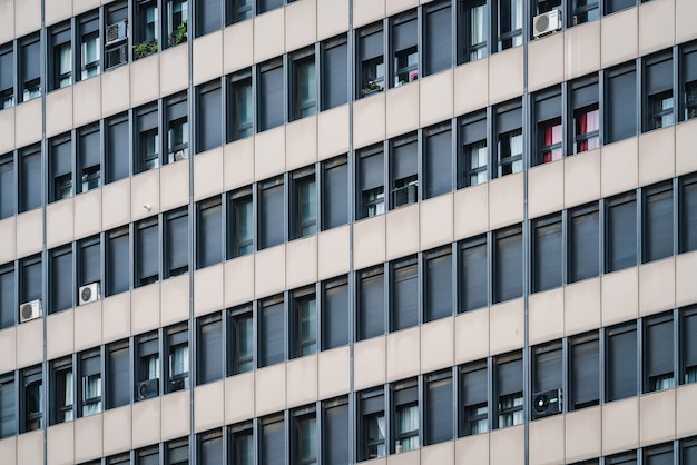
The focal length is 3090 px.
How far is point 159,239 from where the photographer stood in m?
78.1

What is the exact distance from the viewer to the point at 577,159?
7056 centimetres

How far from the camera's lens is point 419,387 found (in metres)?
72.5

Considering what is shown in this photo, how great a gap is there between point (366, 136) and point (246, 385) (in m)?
6.89

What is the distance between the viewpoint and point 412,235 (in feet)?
240

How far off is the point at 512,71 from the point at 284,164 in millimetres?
7027

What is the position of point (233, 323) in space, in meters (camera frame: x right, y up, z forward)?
(-2.85, -2.25, 76.50)

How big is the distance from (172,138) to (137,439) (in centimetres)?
773

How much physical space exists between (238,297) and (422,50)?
785 cm

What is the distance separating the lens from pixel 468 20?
73.6 m

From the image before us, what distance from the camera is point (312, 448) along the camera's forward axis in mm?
74750

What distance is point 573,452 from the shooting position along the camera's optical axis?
69500 mm

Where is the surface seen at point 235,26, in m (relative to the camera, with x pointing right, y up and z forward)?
(-2.83, 5.18, 77.44)

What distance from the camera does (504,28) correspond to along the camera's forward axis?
72.8 metres

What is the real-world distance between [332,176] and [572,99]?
7089 mm

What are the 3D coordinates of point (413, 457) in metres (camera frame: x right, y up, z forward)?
(1.53, -5.29, 72.56)

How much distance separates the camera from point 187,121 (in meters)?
78.3

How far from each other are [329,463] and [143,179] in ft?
31.4
